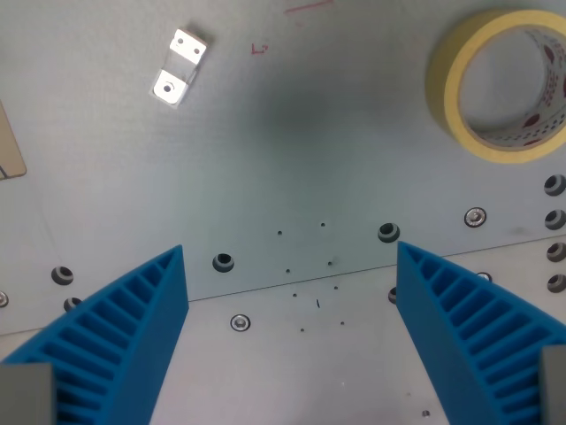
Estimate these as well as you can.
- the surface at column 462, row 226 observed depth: 441 millimetres
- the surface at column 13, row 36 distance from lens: 377 millimetres
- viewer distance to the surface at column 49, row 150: 410 millimetres
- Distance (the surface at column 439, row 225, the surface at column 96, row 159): 277 millimetres
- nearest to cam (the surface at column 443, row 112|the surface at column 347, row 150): the surface at column 443, row 112
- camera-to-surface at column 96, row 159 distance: 413 millimetres
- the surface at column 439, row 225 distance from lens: 440 millimetres
